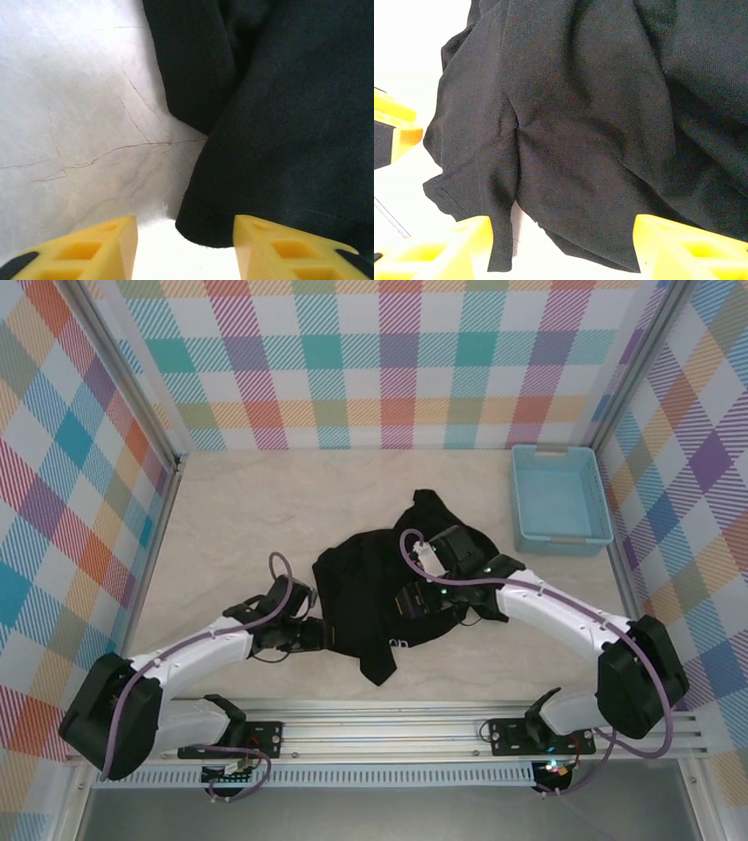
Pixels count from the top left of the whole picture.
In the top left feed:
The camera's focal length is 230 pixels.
The black t-shirt at (292, 116) is on the left or the right of the end effector?
Should be right.

how much further forward from fingertips to the black t-shirt at (292, 116)
Report lengths in metres.
Roughly 0.011 m ahead of the tips.

I'm the arm. In my wrist camera, how far is the black t-shirt at (292, 116) above or below where I'm pointing, in metres?
0.044 m up in the wrist view.

